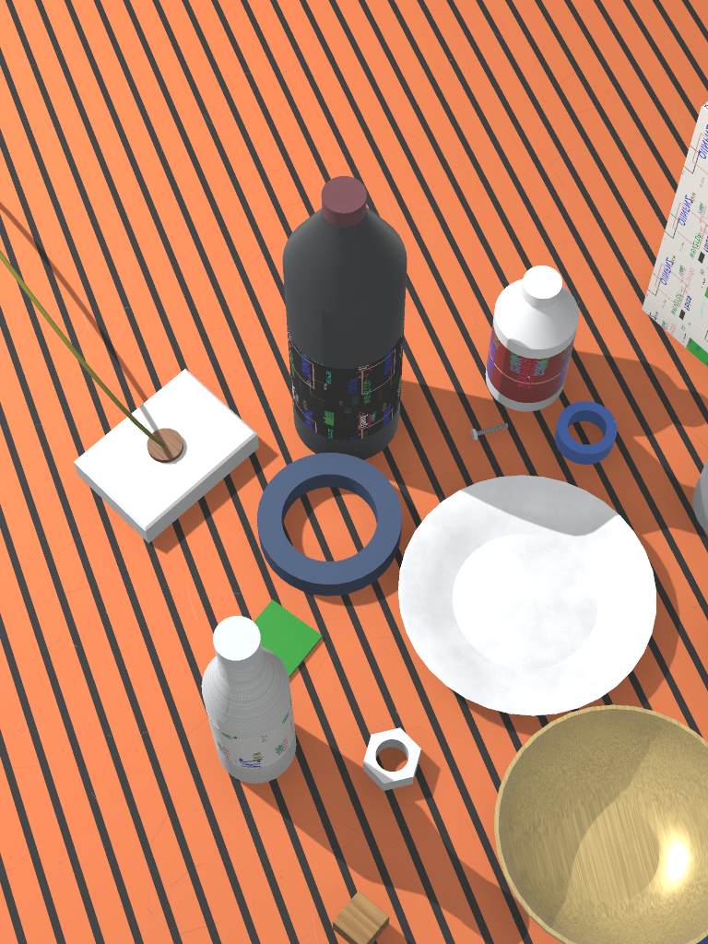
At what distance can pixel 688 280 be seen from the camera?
1332 millimetres

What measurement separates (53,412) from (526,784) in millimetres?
497

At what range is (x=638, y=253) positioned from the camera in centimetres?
144.4

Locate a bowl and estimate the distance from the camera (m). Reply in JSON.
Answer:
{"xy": [608, 828], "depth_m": 1.218}

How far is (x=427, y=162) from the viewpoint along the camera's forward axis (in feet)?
4.879

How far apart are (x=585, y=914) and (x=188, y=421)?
0.492 metres

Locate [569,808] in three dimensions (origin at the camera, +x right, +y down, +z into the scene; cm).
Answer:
(15.9, 24.9, 122.4)

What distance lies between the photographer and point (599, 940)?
3.810 ft

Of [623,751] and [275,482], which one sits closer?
[623,751]

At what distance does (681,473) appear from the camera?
4.431 ft

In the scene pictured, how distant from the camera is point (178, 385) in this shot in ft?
4.446

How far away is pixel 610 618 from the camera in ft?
4.220

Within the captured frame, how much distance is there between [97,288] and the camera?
142.9cm

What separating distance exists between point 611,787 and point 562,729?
0.069 metres

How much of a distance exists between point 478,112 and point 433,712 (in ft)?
1.875

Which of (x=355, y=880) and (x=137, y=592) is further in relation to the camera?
(x=137, y=592)

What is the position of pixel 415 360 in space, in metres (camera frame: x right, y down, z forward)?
(0.052, -0.094, 1.397)

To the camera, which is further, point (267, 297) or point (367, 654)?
point (267, 297)
